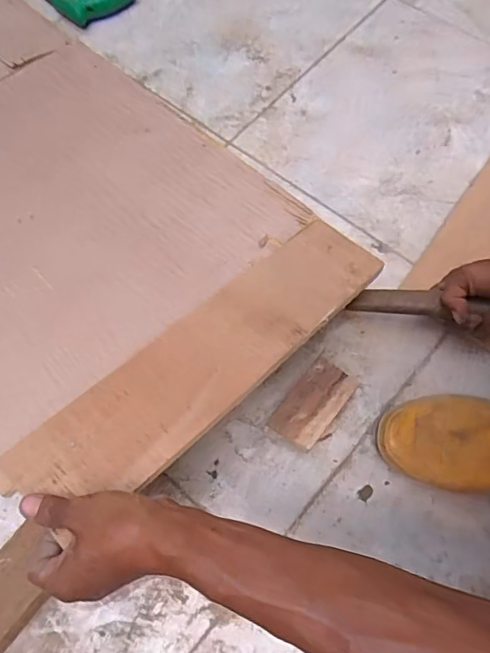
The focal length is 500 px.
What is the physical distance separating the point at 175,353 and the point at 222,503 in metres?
0.194

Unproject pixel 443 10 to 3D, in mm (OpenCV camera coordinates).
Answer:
(316, -503, 823)

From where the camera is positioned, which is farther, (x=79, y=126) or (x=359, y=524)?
(x=79, y=126)

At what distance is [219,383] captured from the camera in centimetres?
43.6

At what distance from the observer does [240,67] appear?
2.619 ft

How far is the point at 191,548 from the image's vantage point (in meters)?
0.300

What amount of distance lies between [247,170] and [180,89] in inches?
11.38

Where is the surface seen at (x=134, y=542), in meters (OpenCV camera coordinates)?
(-0.069, 0.135, 0.302)

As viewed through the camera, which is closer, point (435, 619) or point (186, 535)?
point (435, 619)

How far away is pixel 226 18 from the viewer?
0.835m

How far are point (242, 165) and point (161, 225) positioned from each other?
126mm

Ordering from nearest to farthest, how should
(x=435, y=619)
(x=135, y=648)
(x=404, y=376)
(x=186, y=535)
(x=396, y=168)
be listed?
1. (x=435, y=619)
2. (x=186, y=535)
3. (x=135, y=648)
4. (x=404, y=376)
5. (x=396, y=168)

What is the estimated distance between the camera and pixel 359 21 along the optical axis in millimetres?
828

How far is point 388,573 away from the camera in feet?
0.970

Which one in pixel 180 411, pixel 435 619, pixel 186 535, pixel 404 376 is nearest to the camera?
pixel 435 619

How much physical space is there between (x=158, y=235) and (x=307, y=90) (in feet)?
1.283

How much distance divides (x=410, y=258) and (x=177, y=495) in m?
0.414

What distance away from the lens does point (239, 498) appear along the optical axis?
538 millimetres

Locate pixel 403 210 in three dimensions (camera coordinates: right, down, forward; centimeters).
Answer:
(21.2, -15.6, 68.3)

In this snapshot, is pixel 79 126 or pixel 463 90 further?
pixel 463 90

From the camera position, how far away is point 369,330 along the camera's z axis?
0.609 m

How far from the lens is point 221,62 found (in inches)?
31.46

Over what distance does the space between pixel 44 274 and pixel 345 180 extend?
1.384 ft
